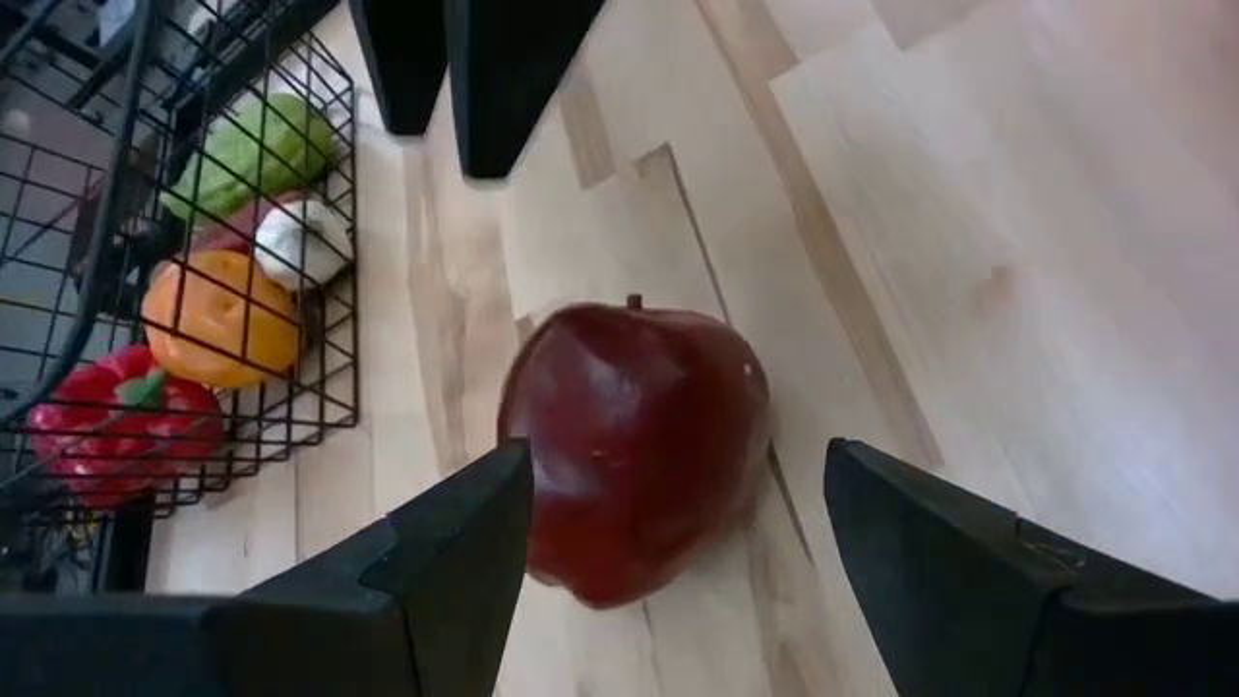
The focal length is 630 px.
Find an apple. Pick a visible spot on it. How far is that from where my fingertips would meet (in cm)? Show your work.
Where the fingertips would meet: pixel (683, 463), depth ≈ 11.0 cm
Apple: pixel (635, 450), depth ≈ 14.3 cm
Ahead = object depth - fingertip depth = 14.3 - 11.0 = 3.3 cm
Right of the fingertips ≈ -0.8 cm
Down from the fingertips ≈ 0.3 cm
Total distance = sqrt(ahead^2 + right^2 + down^2) = sqrt(3.3^2 + (-0.8)^2 + 0.3^2) = 3.4 cm
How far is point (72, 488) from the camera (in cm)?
30.5
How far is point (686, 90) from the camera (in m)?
0.26
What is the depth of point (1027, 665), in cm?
6.0
